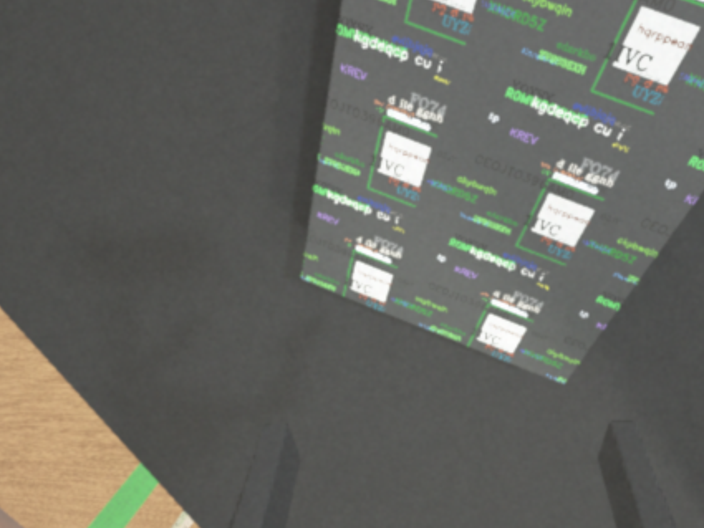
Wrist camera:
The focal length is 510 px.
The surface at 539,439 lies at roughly 35.7 centimeters from the camera.
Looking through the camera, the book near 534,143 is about 20.6 centimeters away.
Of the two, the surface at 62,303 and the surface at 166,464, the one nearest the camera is the surface at 62,303.
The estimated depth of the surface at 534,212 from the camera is 22.3 centimeters.
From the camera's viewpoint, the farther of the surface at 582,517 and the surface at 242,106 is the surface at 582,517.
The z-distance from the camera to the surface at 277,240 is 34.3 centimeters.
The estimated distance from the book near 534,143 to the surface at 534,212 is 3.3 centimeters.
